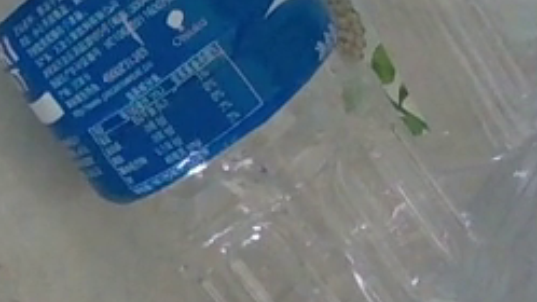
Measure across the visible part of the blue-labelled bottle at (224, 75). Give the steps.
Real span: about 5.9 cm
Endpoints: (87, 176), (322, 4)
Span in pixels = sqrt((322 - 87)^2 + (176 - 4)^2) = 291 px
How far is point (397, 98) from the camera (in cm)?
19.4
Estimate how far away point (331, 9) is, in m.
0.196
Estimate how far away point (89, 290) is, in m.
0.207
